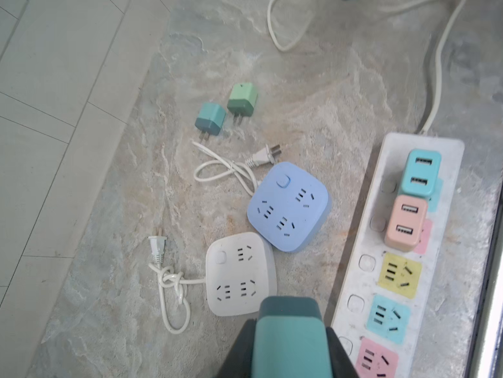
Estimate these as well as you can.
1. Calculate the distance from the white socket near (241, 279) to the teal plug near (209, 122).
~260 mm
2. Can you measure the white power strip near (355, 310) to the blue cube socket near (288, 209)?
~132 mm
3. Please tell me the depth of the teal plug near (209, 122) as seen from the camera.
~381 mm
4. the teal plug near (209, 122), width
~44 mm
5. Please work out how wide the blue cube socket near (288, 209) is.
~101 mm
